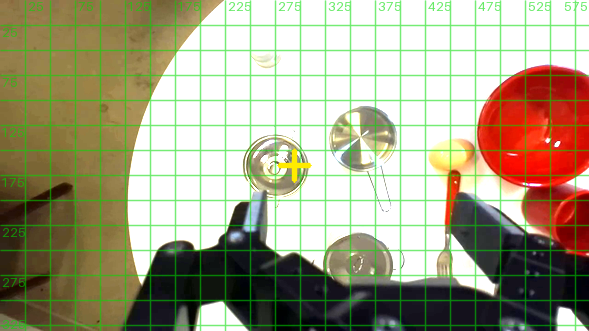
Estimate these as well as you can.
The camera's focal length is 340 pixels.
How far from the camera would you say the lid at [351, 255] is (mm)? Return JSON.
{"estimate_mm": 492}
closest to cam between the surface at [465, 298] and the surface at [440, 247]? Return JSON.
{"estimate": "surface at [465, 298]"}
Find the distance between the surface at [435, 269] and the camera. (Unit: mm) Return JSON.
{"estimate_mm": 542}
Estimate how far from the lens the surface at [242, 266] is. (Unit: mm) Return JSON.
{"estimate_mm": 103}
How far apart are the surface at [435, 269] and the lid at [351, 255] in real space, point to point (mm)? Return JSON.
{"estimate_mm": 155}
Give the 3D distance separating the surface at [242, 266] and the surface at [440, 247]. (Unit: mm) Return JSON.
{"estimate_mm": 507}
